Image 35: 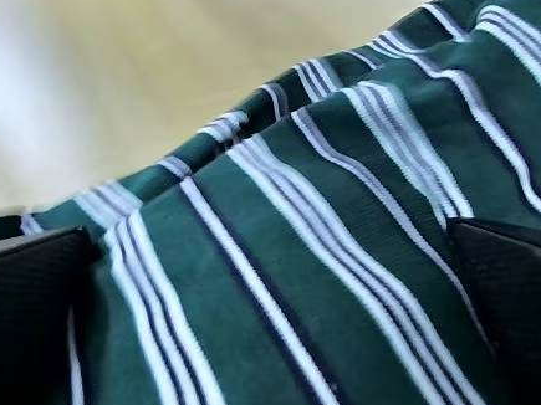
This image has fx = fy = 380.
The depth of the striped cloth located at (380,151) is 10 cm.
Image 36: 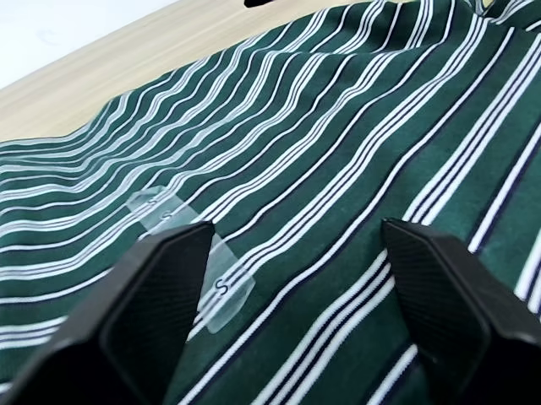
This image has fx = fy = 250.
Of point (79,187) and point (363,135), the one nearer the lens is point (363,135).
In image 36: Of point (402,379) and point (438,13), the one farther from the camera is point (438,13).
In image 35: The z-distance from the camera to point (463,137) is 10 cm.
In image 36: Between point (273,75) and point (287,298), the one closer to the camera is point (287,298).
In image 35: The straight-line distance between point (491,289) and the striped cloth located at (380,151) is 4 cm.
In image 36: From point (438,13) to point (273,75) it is 12 cm.
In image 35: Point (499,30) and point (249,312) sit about 10 cm from each other.
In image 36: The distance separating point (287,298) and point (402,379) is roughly 4 cm.
